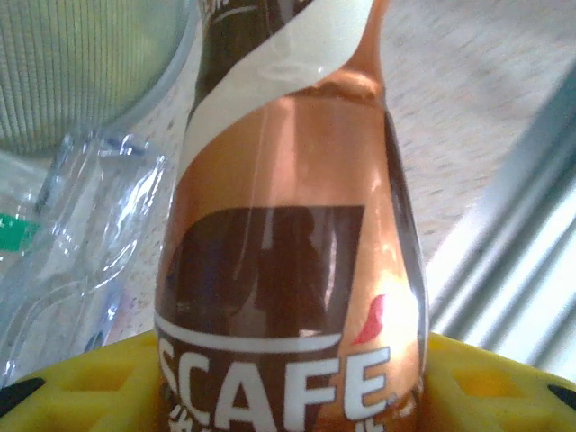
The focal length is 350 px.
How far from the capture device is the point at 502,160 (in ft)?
0.746

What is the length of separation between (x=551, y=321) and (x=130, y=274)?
0.262 m

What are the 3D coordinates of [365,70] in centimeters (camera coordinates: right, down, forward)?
(1.4, -2.5, 6.1)

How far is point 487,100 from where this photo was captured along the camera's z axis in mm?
233

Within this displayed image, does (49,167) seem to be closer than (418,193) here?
Yes

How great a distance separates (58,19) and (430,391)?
0.174 m

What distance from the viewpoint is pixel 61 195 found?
0.206 meters

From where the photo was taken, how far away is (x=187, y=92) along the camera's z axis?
23.3cm

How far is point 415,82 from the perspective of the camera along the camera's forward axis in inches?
9.21

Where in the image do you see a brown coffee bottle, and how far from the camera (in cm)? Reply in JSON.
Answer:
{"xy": [288, 271], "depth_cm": 5.2}

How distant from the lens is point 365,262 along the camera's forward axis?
5.4 cm

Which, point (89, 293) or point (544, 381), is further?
point (89, 293)

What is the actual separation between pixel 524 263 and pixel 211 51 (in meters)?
0.230

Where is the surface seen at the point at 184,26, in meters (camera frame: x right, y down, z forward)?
(-0.070, -0.127, 0.234)

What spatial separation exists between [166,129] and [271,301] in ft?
0.680

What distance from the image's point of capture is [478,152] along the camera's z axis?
22.8 cm

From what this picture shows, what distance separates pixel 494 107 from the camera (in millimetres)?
232

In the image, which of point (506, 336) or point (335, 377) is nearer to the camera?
point (335, 377)
